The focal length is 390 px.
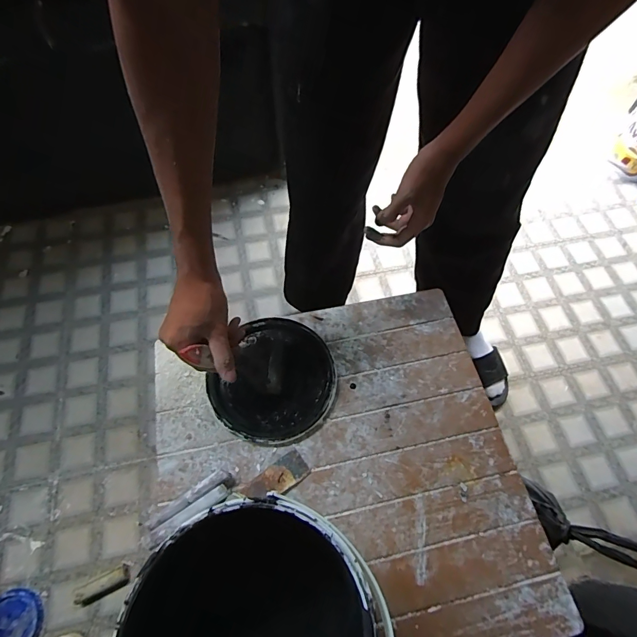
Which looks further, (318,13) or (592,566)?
(592,566)

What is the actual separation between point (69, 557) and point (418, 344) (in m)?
0.857

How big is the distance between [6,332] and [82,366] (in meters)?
0.248

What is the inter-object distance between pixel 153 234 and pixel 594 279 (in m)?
1.372

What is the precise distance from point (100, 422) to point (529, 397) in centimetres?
109.1

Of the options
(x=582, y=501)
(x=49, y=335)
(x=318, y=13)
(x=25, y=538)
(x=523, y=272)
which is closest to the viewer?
(x=318, y=13)

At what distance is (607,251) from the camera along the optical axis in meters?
1.246

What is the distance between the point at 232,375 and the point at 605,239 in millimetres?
1349

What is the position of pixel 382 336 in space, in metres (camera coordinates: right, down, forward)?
(0.097, 0.028, 0.585)

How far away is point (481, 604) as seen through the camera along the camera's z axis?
17.09 inches

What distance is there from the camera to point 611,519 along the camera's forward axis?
0.900m

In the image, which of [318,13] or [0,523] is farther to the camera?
[0,523]

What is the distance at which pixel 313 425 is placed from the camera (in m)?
0.520

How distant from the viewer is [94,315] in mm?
1085

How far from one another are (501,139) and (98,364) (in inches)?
40.39

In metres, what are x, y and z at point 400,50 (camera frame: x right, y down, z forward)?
(0.106, -0.349, 0.505)

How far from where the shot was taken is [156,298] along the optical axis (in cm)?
112.1

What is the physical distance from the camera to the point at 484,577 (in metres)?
0.447

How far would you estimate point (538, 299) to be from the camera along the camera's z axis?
1154mm

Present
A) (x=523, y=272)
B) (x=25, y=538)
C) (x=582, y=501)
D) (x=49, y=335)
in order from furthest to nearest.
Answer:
(x=523, y=272) > (x=49, y=335) > (x=582, y=501) > (x=25, y=538)

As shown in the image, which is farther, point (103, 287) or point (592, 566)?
point (103, 287)

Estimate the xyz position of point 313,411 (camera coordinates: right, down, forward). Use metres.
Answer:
(-0.007, 0.125, 0.519)

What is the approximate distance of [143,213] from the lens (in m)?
1.251
